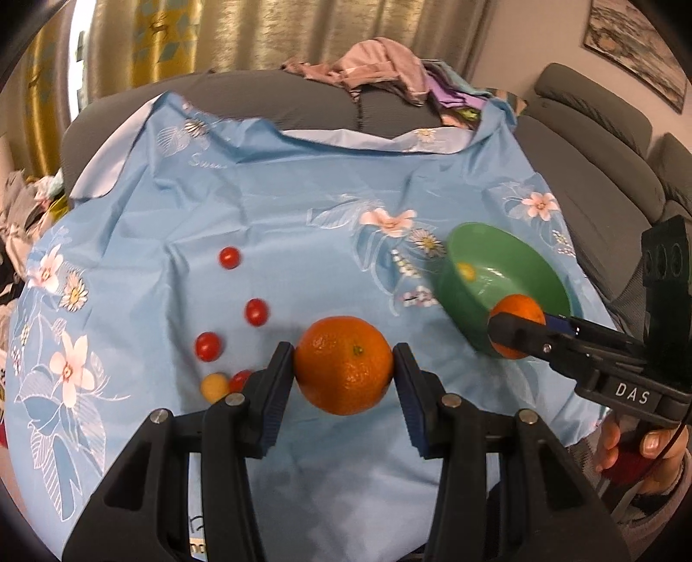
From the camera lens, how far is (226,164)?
0.48m

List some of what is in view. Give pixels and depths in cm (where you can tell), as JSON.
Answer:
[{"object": "large orange", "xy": [344, 365], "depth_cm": 9.7}, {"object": "blue floral cloth", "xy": [277, 208], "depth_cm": 38.0}, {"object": "yellow cherry tomato", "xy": [215, 385], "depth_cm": 19.3}, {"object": "grey sofa", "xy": [583, 182]}, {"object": "bowl", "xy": [467, 311], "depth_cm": 26.1}]

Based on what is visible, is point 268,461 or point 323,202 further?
point 323,202

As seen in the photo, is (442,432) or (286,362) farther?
(286,362)

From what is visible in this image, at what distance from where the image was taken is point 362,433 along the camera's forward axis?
186 mm

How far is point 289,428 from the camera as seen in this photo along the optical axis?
0.20m

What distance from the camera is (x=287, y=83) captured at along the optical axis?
48.2 centimetres

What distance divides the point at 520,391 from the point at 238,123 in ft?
2.12

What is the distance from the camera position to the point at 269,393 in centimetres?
8.0

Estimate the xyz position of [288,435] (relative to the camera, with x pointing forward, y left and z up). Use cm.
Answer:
(19.1, 4.9, -12.8)

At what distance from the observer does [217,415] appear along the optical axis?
6.4cm

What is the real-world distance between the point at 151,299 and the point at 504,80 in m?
1.65

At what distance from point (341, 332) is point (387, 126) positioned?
66.9 centimetres

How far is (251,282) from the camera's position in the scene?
0.30m

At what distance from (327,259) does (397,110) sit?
526 mm

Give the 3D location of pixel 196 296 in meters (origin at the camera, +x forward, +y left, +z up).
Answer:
(0.268, 0.171, -0.016)

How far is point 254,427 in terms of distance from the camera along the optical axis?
0.07 m

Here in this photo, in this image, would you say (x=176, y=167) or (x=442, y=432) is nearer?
(x=442, y=432)
